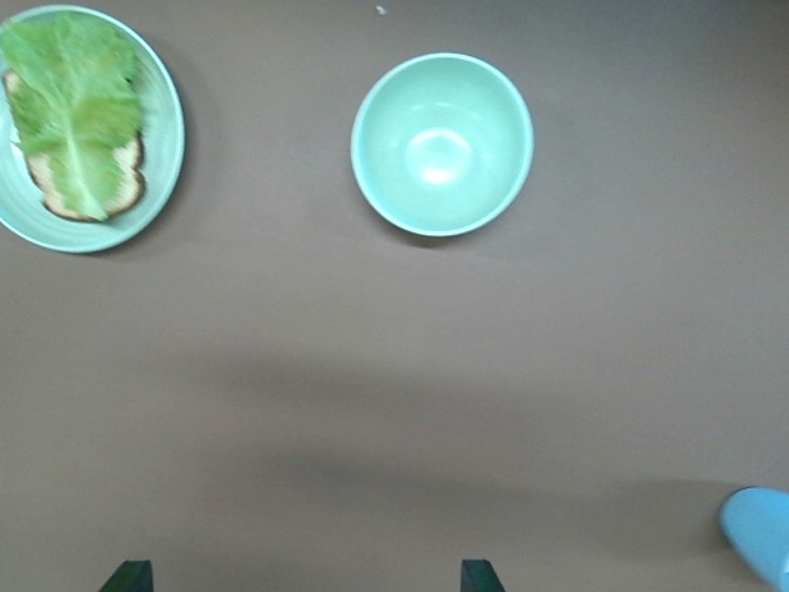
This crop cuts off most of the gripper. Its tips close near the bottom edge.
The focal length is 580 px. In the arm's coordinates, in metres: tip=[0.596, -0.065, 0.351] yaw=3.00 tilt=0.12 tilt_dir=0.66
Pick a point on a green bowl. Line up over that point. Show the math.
Green bowl: pixel (443, 132)
Spot straight below the gripper: (365, 360)
Gap right in the picture ≈ 0.067 m
Gap up in the picture ≈ 0.191 m
Picture right, in the arm's axes = (cos(yaw), sin(yaw)) = (cos(3.00), sin(3.00)) = (-0.990, 0.141)
Picture up, in the arm's axes = (-sin(yaw), cos(yaw)) = (-0.141, -0.990)
Move = gap right · picture right + gap up · picture up = 0.067 · (-0.990, 0.141) + 0.191 · (-0.141, -0.990) = (-0.093, -0.180) m
Target = tip + move = (0.596, -0.065) + (-0.093, -0.180) = (0.503, -0.245) m
Length of the move = √((-0.093)² + (-0.180)²) = 0.203 m
Lined up before the move (within 0.02 m)? 0.203 ≥ 0.02, so no
